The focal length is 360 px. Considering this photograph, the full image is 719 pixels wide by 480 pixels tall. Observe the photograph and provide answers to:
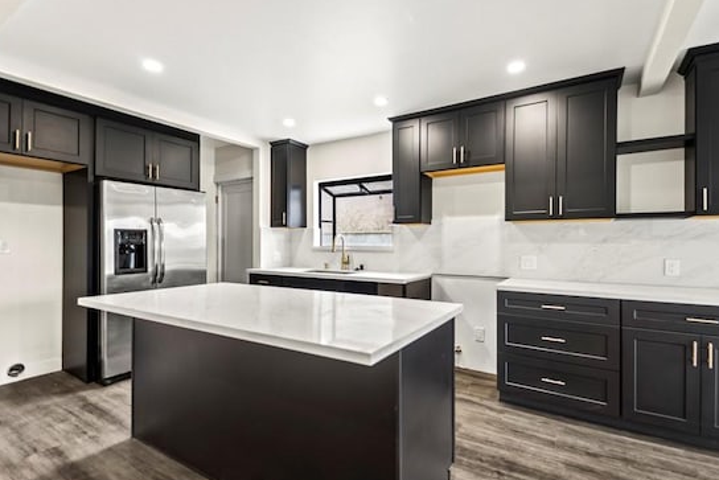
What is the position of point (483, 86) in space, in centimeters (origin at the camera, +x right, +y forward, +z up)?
(101, 287, 125)

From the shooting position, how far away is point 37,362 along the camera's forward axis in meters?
3.55

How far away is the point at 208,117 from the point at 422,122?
2.19 meters

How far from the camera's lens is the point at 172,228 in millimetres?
3810

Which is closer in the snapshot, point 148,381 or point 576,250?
point 148,381

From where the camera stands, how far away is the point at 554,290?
8.34 feet

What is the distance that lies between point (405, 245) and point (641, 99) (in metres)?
2.40

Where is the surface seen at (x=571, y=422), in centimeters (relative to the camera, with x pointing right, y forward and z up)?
(149, 249, -127)

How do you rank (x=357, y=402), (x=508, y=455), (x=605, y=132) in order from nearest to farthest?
(x=357, y=402) < (x=508, y=455) < (x=605, y=132)

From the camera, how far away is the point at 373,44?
2306mm

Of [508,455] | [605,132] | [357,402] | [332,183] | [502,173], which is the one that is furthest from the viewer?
[332,183]

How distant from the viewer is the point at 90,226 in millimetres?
3365

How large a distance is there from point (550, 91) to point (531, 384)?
7.40 feet

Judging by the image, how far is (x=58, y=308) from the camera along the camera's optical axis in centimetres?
367

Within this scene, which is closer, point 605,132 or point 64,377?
point 605,132

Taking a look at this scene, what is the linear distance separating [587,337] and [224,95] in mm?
3440

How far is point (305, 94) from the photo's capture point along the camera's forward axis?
10.3 feet

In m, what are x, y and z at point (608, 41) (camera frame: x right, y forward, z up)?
(1.56, 2.16, 1.24)

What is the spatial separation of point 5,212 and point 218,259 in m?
2.41

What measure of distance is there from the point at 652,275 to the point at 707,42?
159cm

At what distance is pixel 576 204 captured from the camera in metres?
2.70

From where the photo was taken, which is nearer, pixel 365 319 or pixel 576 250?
pixel 365 319

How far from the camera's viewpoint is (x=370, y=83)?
2904 mm
